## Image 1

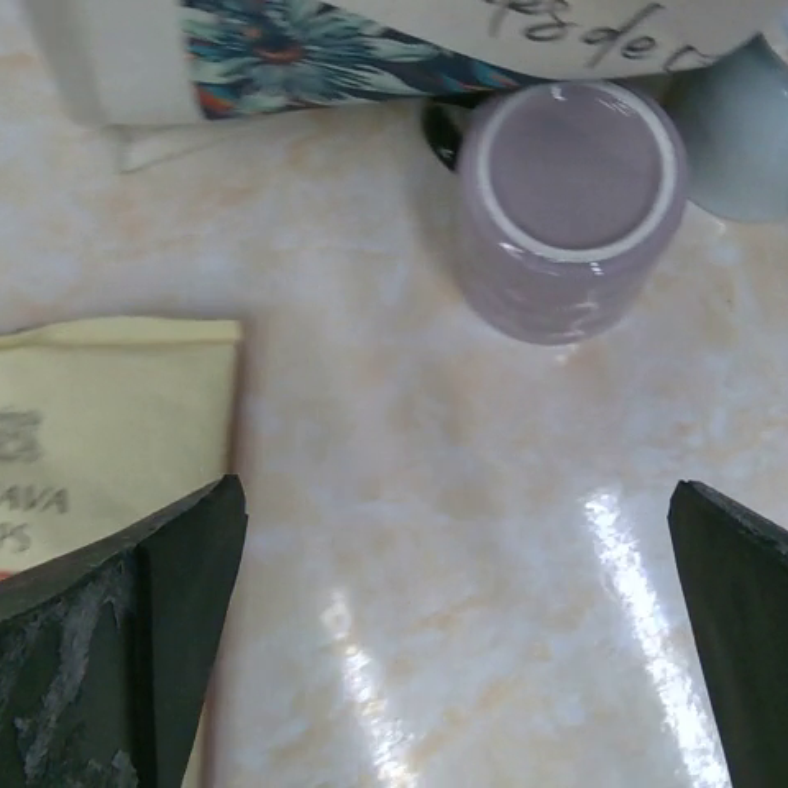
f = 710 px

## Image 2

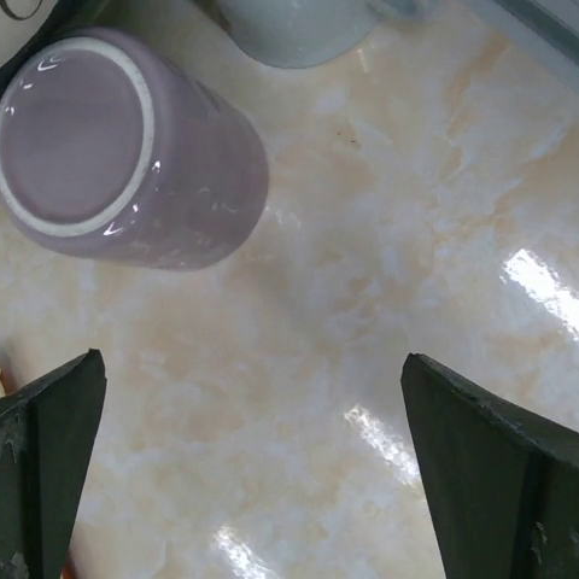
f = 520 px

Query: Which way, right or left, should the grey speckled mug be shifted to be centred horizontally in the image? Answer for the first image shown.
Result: left
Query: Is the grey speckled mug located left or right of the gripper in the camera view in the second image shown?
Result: left
